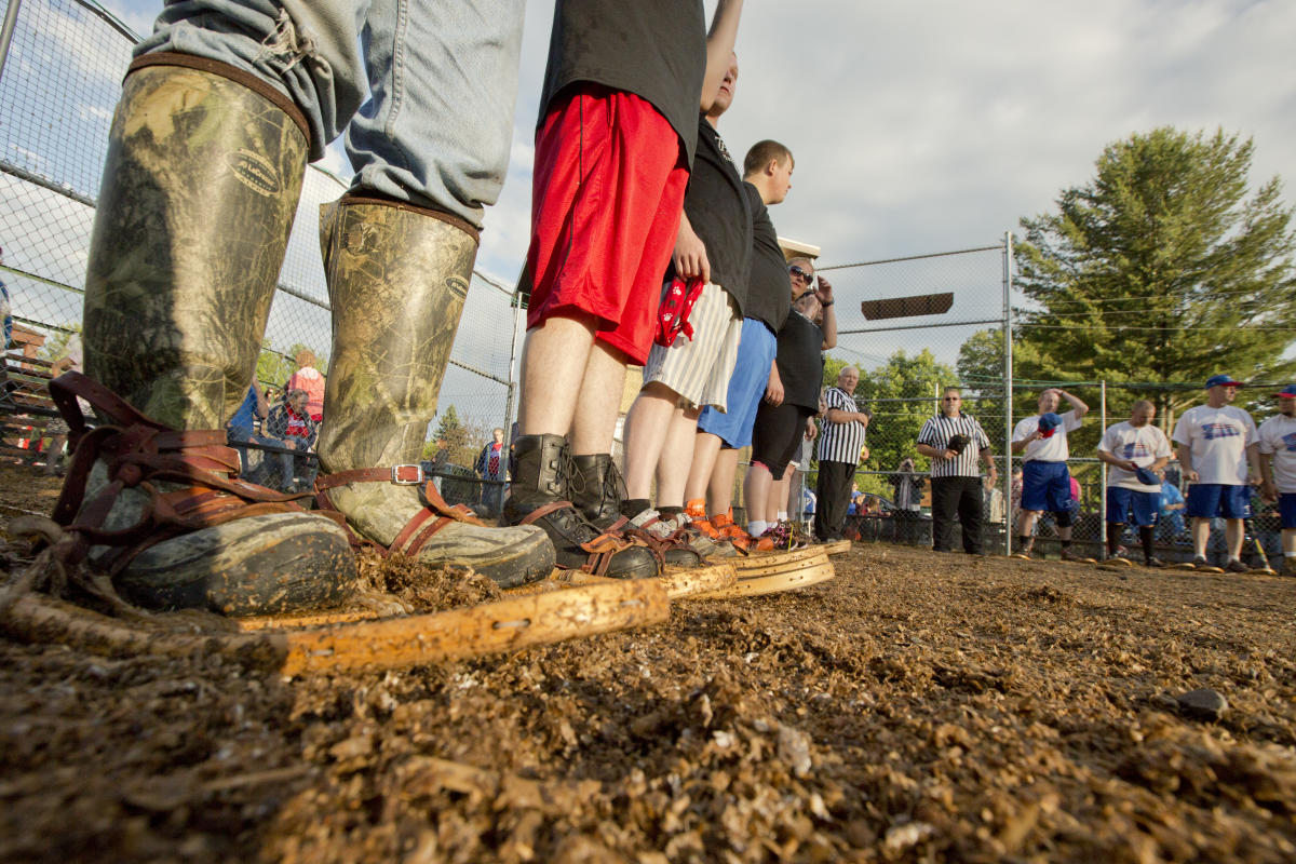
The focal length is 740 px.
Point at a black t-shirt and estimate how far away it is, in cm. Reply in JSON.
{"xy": [719, 215], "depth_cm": 243.9}
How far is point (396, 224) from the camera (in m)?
1.445
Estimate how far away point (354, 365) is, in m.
1.447
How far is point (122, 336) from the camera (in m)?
1.137
